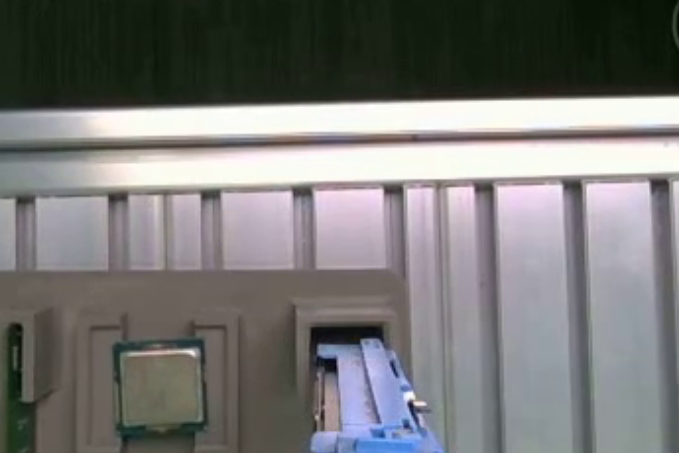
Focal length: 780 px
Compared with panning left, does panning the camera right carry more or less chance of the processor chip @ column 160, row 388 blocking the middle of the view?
less
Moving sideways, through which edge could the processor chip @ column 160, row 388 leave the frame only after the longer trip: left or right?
right
